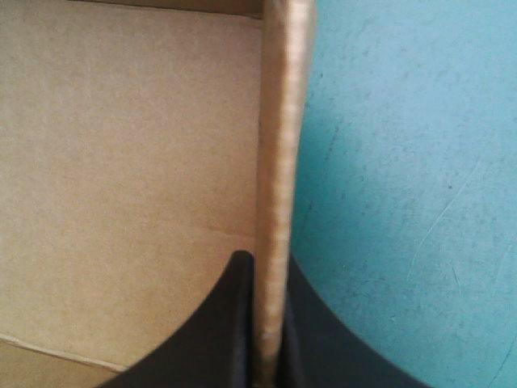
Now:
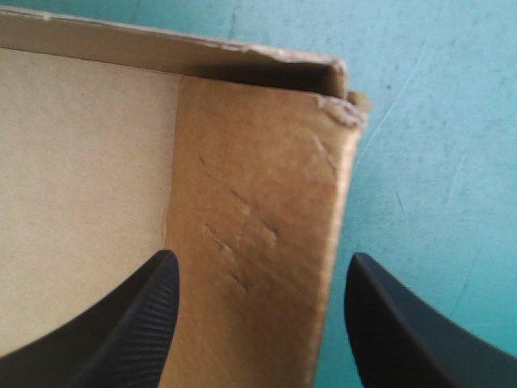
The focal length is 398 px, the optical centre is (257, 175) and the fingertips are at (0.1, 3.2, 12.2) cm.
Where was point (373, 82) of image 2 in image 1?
[437, 183]
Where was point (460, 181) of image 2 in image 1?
[506, 266]
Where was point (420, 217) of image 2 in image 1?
[471, 291]
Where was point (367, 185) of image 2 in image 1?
[429, 259]
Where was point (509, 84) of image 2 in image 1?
out of view
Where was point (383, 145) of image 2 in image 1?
[443, 230]
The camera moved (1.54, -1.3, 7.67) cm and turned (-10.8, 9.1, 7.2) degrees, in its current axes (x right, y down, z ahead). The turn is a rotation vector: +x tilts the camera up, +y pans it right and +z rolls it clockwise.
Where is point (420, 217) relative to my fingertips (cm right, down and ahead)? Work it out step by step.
Match in image 1: (471, 291)
Lens distortion: small
Corrected for the turn = (471, 291) rotated by (10.8, -9.1, -7.2) degrees = (397, 187)
Shift in y = 187 - 217 = -30 px
Pixels from centre = 187 - 175 = 12 px
Depth = (focal length * move down - pixels from centre * move ahead) / shift = (398 * (-1.3) - 12 * 7.67) / (-30) = (-517.4 - 92.04) / (-30) = -609.44 / (-30) = 20.3 cm
Right of the camera = (x - centre x) * depth / focal length = (420 - 257) * 20.3 / 398 = 8.3 cm
Down from the camera = (y - centre y) * depth / focal length = (217 - 175) * 20.3 / 398 = 2.1 cm
From the fingertips = (right, down, depth) - fingertips = (8.3, 2.1, 20.3) - (0.1, 3.2, 12.2) = (8.2, -1.1, 8.1) cm
Would closing now pinch that exact spot? no
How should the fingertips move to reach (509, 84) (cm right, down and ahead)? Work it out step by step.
Match in image 1: out of view, so can't triangulate
Depth by eye ~ 18.4 cm
Right of the camera ~ 11.5 cm
Down from the camera ~ -4.1 cm
From the fingertips = (right, down, depth) - fingertips = (11.5, -4.1, 18.4) - (0.1, 3.2, 12.2) = (11.4, -7.3, 6.2) cm
Would closing now pinch that exact spot? no
